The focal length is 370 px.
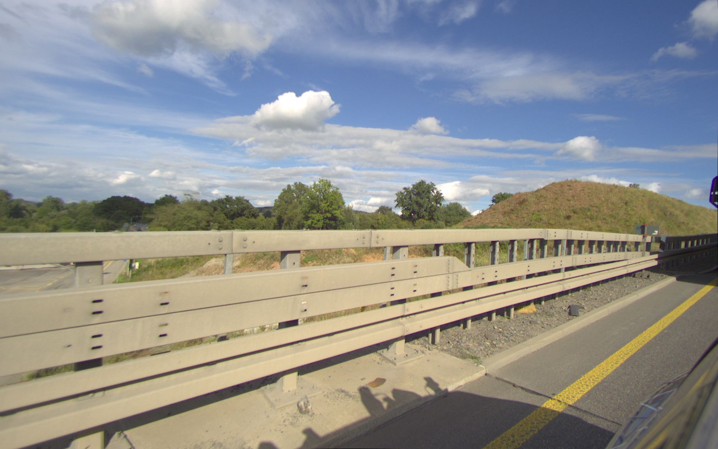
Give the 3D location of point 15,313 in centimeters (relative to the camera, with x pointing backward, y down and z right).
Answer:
(-3403, 820, -3105)

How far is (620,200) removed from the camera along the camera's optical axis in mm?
72604

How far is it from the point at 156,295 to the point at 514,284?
43.2 m

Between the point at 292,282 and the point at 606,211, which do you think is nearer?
the point at 292,282

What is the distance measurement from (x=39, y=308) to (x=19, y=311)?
4.97 feet

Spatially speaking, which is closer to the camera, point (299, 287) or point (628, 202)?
point (299, 287)

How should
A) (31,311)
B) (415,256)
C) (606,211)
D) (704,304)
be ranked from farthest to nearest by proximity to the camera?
(606,211), (31,311), (704,304), (415,256)

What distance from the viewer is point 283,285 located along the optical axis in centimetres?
4436

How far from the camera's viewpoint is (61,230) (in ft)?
6.63

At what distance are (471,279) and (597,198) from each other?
63849 mm

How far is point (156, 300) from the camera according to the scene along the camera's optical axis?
4198 centimetres

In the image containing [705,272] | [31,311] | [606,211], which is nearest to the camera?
[705,272]

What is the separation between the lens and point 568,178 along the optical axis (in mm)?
79041

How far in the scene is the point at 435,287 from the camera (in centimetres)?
2176

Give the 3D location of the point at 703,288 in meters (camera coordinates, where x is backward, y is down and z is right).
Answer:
(-8.85, 1.56, 8.33)

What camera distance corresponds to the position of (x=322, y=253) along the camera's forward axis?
1864 inches

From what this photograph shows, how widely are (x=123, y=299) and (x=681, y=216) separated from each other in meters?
102

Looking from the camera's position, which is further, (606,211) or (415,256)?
(606,211)

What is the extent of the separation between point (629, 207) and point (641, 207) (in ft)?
18.5

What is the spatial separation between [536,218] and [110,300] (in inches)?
2693

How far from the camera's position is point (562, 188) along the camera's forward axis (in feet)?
252

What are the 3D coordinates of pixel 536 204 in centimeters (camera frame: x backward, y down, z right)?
(-7557, -313, 3709)

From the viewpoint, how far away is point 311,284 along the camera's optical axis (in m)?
44.0
